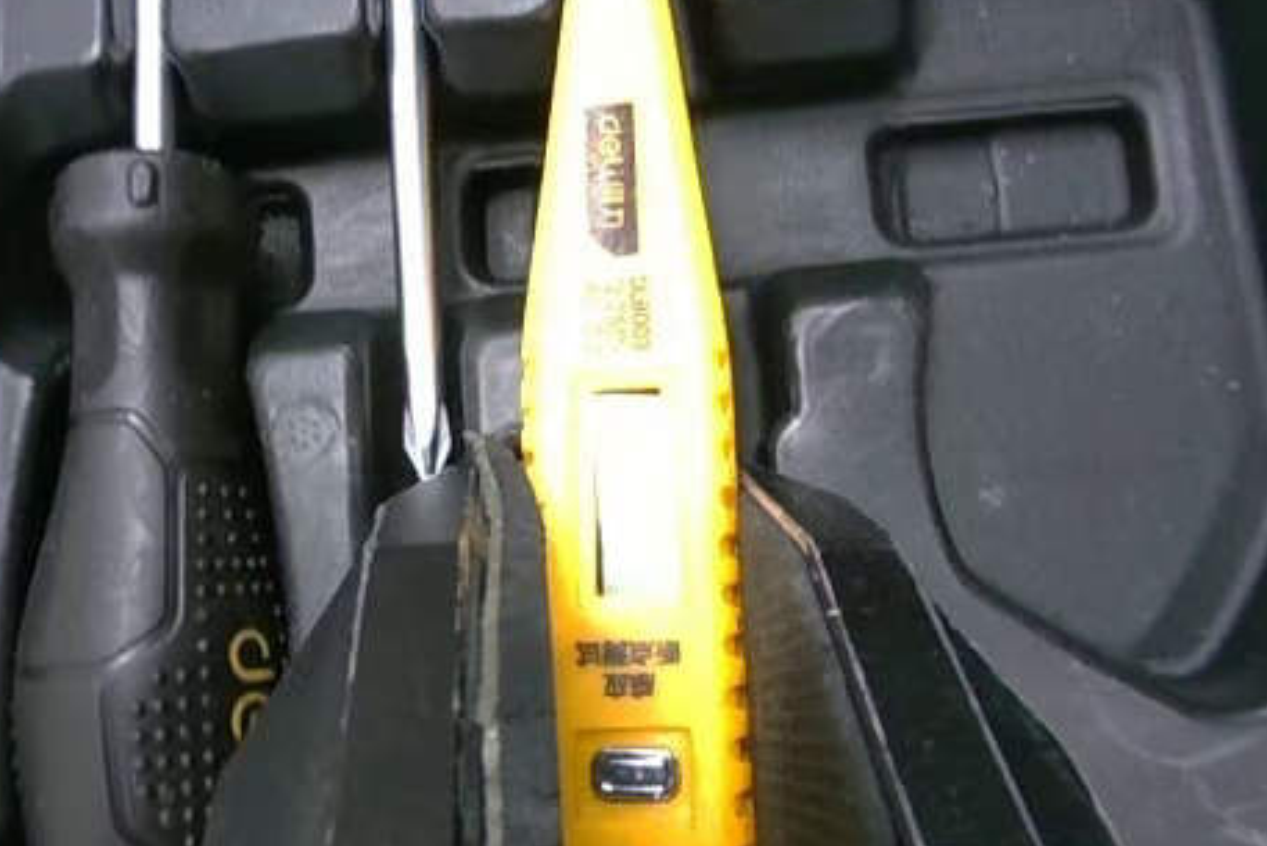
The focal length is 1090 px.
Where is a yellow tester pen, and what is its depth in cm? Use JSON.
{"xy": [633, 484], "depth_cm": 9.1}
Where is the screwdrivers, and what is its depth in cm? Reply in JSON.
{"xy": [137, 594], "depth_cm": 9.6}
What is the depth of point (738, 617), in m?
0.090
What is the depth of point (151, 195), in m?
0.103
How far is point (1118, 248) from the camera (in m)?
0.106
